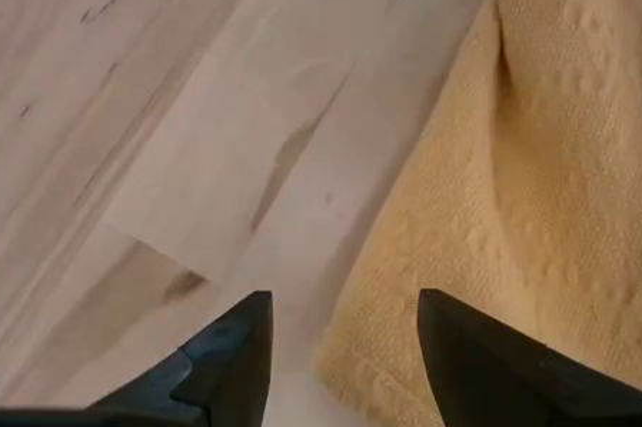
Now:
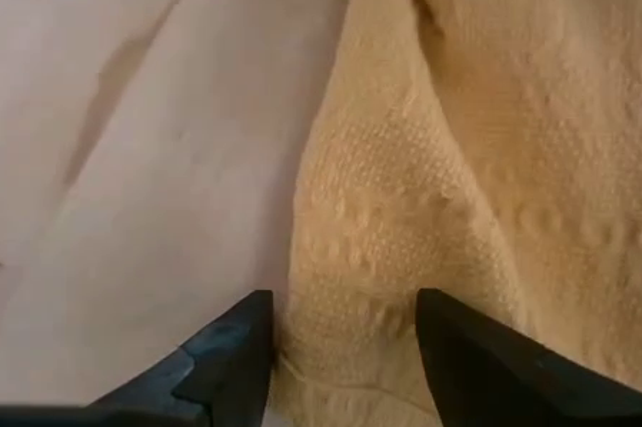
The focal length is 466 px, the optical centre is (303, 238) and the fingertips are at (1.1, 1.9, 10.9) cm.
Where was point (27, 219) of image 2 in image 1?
[225, 252]
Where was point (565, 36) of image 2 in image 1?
[612, 137]
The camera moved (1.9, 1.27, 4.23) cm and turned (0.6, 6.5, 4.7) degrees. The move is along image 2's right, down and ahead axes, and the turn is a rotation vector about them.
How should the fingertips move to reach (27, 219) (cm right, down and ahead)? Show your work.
In image 1: (225, 252)
Lens distortion: small
Corrected for the turn = (225, 252) rotated by (-0.6, -6.5, -4.7) degrees = (171, 266)
Shift in x = 171 - 27 = 144 px
Pixels from centre = 171 - 303 = -132 px
Depth = (focal length * move right - pixels from centre * move ahead) / shift = (466 * 1.9 - (-132) * 4.23) / 144 = (885.4 - (-558.36)) / 144 = 1443.76 / 144 = 10.0 cm
Right of the camera = (x - centre x) * depth / focal length = (27 - 303) * 10.0 / 466 = -5.9 cm
Down from the camera = (y - centre y) * depth / focal length = (219 - 238) * 10.0 / 466 = -0.4 cm
From the fingertips = (right, down, depth) - fingertips = (-5.9, -0.4, 10.0) - (1.1, 1.9, 10.9) = (-7.0, -2.3, -0.9) cm
Would the fingertips close on that exact spot? no
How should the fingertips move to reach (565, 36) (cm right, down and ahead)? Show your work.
In image 1: (612, 137)
Lens distortion: small
Corrected for the turn = (612, 137) rotated by (-0.6, -6.5, -4.7) degrees = (532, 127)
Shift in y = 127 - 36 = 91 px
Pixels from centre = 127 - 238 = -111 px
Depth = (focal length * move down - pixels from centre * move ahead) / shift = (466 * 1.27 - (-111) * 4.23) / 91 = (591.82 - (-469.53)) / 91 = 1061.35 / 91 = 11.7 cm
Right of the camera = (x - centre x) * depth / focal length = (565 - 303) * 11.7 / 466 = 6.6 cm
Down from the camera = (y - centre y) * depth / focal length = (36 - 238) * 11.7 / 466 = -5.1 cm
From the fingertips = (right, down, depth) - fingertips = (6.6, -5.1, 11.7) - (1.1, 1.9, 10.9) = (5.5, -7.0, 0.8) cm
Would the fingertips close on that exact spot? no
